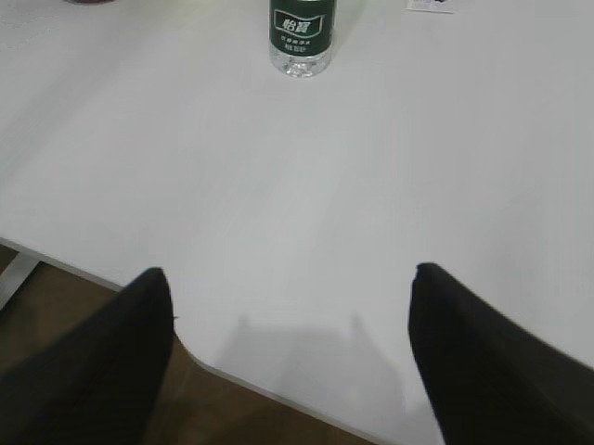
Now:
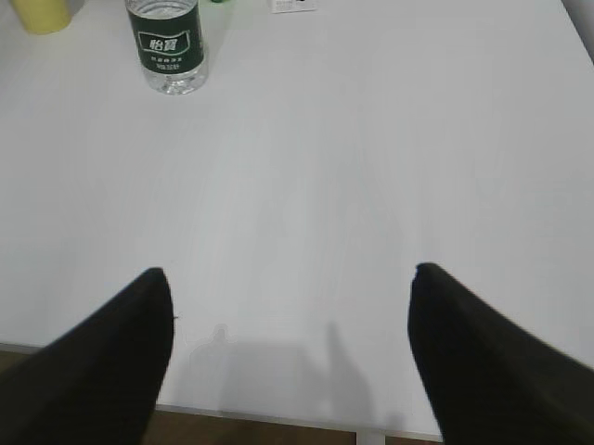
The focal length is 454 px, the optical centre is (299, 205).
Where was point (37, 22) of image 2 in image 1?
out of view
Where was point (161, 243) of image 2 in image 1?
[250, 218]
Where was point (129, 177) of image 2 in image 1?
[234, 148]
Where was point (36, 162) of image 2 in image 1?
[156, 115]
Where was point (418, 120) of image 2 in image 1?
[542, 152]
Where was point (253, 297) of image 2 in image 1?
[326, 294]
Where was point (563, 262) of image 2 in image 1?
out of view
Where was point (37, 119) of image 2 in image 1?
[165, 75]
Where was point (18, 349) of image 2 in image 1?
[104, 284]
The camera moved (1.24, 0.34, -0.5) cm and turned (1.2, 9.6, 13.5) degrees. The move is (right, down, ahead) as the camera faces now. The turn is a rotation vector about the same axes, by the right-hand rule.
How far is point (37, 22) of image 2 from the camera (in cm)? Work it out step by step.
Match in image 1: out of view, so can't triangulate
Depth by eye ~ 45.6 cm
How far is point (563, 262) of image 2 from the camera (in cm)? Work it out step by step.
Match in image 1: out of view, so can't triangulate
Depth by eye ~ 32.6 cm
